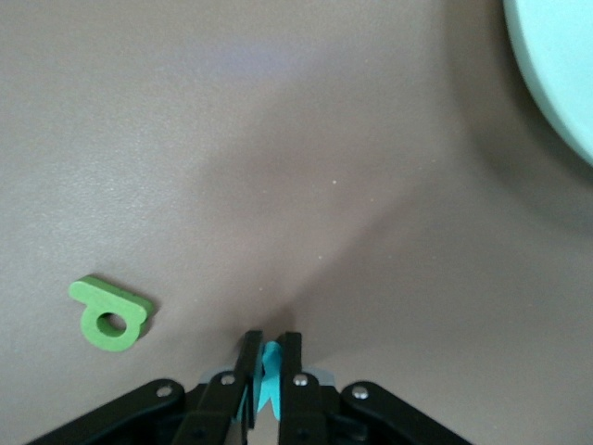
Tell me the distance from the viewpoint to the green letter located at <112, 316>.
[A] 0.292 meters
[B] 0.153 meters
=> [B]
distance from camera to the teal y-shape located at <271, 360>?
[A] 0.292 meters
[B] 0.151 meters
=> [B]
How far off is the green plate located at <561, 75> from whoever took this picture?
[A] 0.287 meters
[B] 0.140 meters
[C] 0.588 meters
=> [B]
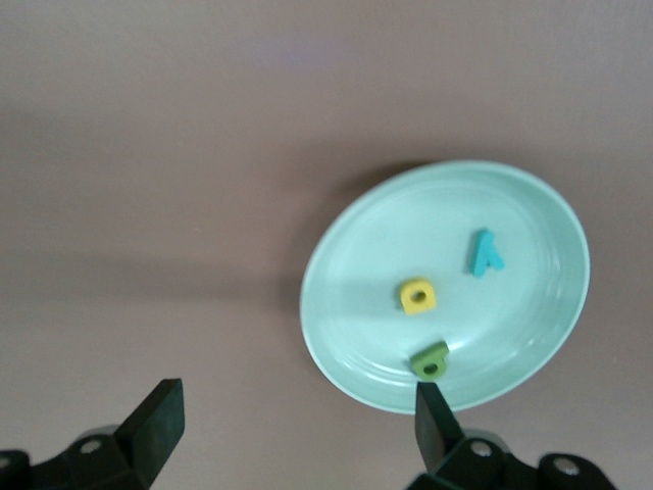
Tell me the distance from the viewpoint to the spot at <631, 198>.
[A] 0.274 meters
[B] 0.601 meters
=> [A]
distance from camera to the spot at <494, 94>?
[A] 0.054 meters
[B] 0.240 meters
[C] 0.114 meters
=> [B]
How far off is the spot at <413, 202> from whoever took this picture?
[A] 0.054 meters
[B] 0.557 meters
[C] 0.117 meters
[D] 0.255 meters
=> [D]
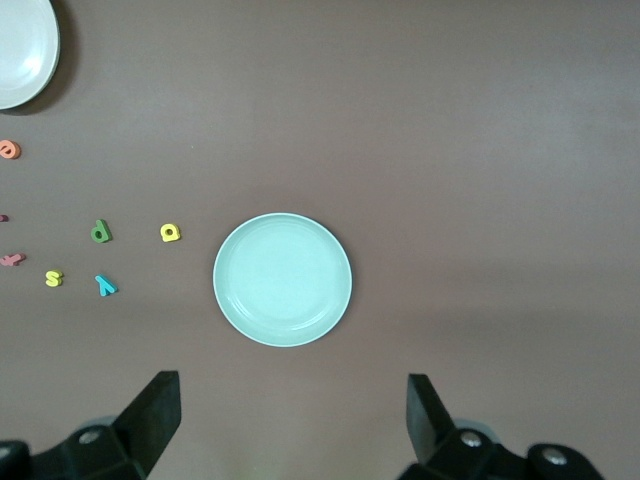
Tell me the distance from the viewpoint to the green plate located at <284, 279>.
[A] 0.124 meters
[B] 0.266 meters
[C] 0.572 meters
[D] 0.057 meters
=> [C]
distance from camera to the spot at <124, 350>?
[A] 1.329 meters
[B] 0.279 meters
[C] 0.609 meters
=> [C]
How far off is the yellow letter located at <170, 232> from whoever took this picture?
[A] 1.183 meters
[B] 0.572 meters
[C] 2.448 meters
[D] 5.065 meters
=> [B]
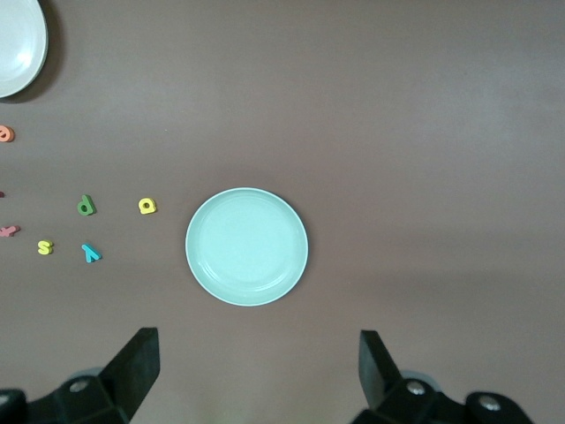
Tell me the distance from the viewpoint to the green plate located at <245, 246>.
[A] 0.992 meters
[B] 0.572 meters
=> [B]
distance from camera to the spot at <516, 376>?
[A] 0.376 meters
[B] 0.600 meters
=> [B]
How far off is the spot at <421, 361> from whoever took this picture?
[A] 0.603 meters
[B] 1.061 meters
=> [A]
